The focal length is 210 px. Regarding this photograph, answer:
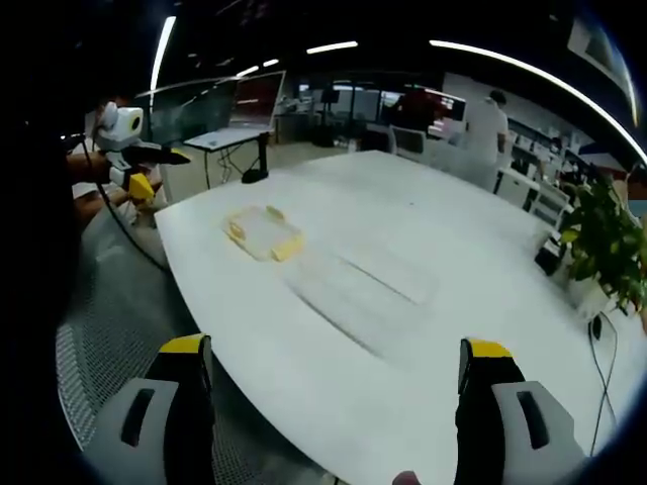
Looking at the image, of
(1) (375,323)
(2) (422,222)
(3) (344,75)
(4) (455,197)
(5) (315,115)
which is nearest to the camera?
(1) (375,323)

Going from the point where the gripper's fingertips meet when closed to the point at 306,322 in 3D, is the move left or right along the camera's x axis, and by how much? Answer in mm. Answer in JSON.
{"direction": "left", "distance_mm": 44}

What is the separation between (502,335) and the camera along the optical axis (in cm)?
23.8

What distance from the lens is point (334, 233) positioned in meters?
0.43

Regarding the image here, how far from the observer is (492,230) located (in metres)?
0.51

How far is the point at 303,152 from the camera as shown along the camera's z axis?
412.4 cm

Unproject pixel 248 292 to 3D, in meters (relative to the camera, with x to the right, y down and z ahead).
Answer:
(-0.124, 0.069, 0.293)

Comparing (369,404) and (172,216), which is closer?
(369,404)

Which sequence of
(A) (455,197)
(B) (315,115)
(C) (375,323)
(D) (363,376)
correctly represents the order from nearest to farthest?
(D) (363,376) < (C) (375,323) < (A) (455,197) < (B) (315,115)

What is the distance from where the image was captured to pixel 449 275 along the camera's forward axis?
0.35 meters

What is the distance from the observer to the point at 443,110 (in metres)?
2.36

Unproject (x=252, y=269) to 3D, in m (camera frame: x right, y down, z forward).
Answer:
(-0.131, 0.038, 0.332)

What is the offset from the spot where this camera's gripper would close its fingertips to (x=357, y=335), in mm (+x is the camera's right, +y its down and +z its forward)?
(20, 58, 125)

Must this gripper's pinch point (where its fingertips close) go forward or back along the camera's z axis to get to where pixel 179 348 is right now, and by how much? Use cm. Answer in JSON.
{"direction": "back", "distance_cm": 5.1}

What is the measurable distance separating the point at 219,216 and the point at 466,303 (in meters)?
0.54

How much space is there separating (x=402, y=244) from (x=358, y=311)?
0.20 metres

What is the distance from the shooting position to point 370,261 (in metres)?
0.37

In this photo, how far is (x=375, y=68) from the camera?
325.5 cm

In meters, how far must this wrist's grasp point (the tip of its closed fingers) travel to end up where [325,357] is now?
0.12

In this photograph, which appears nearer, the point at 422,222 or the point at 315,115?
the point at 422,222

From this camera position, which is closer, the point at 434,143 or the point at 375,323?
the point at 375,323

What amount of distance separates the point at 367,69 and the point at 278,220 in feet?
15.59

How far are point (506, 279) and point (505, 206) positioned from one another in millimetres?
602

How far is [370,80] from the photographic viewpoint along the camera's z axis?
11.285 feet

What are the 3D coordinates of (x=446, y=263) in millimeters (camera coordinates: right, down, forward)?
(223, 34, 376)

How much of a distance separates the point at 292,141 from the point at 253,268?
516.1cm

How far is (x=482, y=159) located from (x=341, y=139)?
406.5cm
